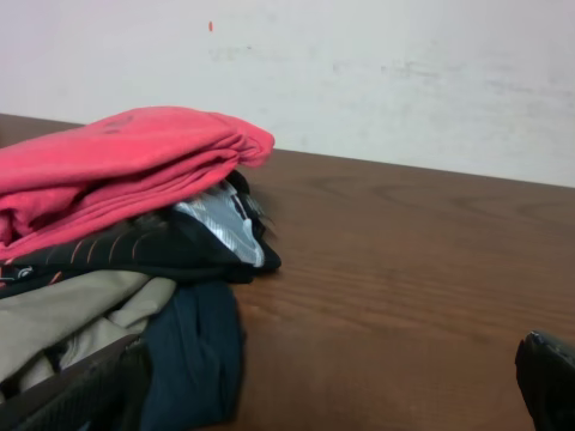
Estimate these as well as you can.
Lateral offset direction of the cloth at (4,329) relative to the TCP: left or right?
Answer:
Left.
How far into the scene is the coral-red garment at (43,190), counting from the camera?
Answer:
239 mm.
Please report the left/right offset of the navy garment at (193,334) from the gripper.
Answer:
Left: 90 mm.
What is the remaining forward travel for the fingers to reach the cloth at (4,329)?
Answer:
75 mm.
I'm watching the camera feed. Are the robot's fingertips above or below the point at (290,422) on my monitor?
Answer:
Above.
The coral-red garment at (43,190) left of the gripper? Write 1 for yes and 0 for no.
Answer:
1
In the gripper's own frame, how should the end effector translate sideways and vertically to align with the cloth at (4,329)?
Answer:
Left: 163 mm and down: 62 mm.
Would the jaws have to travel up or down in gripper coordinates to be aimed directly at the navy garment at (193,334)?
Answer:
Down.
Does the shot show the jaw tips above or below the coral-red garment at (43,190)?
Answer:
Below.
